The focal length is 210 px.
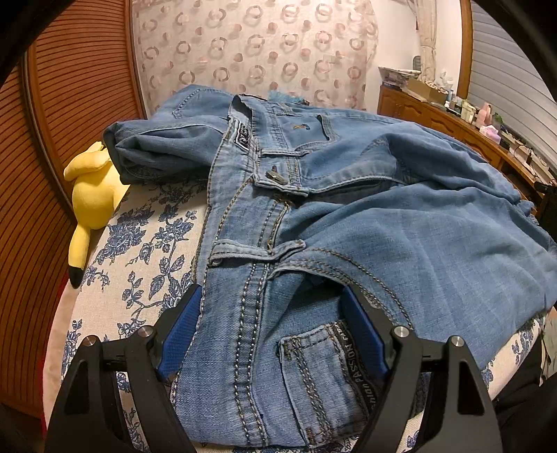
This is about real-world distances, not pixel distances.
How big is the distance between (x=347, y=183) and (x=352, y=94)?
2107 millimetres

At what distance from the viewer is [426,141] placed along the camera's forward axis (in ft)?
0.584

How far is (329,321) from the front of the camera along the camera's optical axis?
10.0 centimetres

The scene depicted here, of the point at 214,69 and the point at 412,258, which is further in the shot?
the point at 214,69

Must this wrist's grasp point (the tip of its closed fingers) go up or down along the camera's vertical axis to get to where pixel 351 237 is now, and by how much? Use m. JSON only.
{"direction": "up", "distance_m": 0.032}

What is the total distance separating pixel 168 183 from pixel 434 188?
29.0 cm

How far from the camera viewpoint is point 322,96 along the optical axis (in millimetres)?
1690

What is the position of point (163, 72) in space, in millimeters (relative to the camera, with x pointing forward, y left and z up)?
(1345, 994, 1448)

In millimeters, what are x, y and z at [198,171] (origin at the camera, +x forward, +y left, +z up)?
(180, 68, 55)

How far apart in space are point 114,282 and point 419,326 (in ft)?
0.653

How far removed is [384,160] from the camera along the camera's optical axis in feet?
0.524

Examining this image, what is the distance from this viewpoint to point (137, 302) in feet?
0.377

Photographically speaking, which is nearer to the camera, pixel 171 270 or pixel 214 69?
pixel 171 270

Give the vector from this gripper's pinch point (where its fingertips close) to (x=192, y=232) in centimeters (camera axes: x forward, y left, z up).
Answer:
(2.7, 6.2, 3.5)

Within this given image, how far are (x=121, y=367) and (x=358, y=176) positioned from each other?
0.186 meters

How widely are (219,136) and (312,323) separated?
0.550ft

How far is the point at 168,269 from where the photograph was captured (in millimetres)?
134

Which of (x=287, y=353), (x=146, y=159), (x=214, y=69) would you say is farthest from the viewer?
(x=214, y=69)

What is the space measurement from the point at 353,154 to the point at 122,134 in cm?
21.8

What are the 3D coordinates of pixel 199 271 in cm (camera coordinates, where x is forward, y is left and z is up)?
(12.7, 4.6, -2.4)

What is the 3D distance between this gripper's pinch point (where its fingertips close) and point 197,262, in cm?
5.2

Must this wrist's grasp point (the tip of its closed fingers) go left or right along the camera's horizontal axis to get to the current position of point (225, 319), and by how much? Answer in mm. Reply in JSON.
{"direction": "left", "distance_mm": 21}

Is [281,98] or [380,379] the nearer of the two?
[380,379]

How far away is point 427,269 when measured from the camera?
0.380ft

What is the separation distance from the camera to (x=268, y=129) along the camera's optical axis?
9.61 inches

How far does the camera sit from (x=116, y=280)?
4.91 inches

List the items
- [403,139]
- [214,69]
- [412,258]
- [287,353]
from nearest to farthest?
[287,353]
[412,258]
[403,139]
[214,69]
